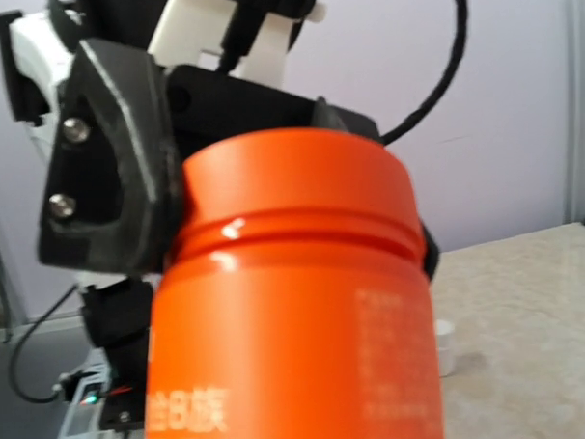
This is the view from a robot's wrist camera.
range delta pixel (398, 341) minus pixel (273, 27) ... -10 cm
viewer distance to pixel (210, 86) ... 15 cm
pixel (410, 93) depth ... 76 cm
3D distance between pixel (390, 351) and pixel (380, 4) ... 73 cm
